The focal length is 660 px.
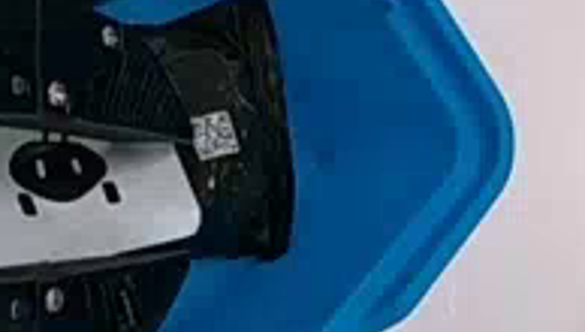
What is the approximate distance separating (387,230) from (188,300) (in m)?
0.076

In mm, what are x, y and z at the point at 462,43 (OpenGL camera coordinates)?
(52, 37, -196)

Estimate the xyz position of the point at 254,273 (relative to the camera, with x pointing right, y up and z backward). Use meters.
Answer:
(-0.012, -0.037, -0.227)

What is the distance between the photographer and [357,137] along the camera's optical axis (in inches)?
9.49

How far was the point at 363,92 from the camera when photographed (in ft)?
0.734

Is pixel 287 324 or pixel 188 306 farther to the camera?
pixel 188 306

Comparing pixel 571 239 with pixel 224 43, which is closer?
pixel 224 43

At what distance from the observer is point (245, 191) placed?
0.208 m

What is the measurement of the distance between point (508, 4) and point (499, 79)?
3.9 cm

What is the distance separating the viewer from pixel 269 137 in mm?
214

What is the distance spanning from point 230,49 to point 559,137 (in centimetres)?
18.9

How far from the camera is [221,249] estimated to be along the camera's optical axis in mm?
206

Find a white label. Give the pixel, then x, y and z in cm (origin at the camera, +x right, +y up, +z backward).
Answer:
(58, 191), at (-5.7, -0.7, -17.2)

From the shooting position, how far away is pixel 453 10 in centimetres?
29.5

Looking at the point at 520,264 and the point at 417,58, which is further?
the point at 520,264

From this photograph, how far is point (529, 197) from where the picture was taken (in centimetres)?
30.2

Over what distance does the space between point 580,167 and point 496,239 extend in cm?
7.0

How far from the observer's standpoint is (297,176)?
25.3 centimetres
